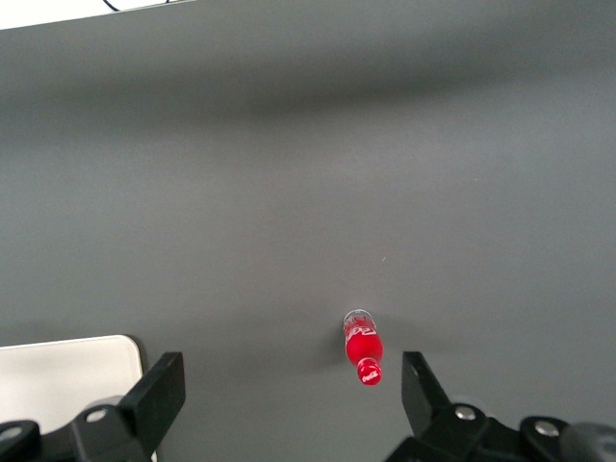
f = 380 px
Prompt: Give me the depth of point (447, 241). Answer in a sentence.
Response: It's roughly 62.1cm from the lens.

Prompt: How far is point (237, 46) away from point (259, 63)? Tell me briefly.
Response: 4.2cm or so.

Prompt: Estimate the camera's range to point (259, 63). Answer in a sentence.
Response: The depth is 60.7cm.

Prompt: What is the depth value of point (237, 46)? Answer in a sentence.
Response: The camera is 60.4cm from point (237, 46).

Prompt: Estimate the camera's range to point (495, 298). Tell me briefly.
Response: Roughly 62.7cm from the viewpoint.

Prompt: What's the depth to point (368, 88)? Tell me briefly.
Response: 60.8cm, roughly.

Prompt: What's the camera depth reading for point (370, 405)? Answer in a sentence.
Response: The camera is 65.3cm from point (370, 405).

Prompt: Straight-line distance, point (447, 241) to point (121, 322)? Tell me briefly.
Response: Roughly 56.0cm.

